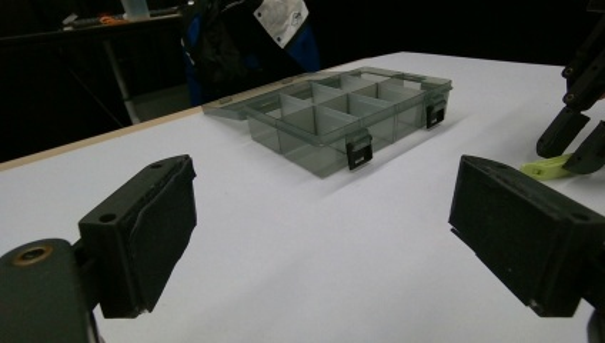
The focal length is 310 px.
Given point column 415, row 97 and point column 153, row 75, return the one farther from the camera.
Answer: Point column 153, row 75
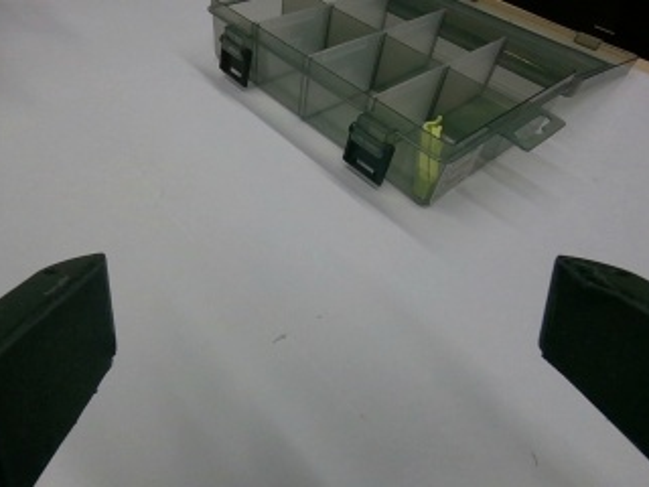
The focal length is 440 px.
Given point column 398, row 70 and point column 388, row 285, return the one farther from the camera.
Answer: Point column 398, row 70
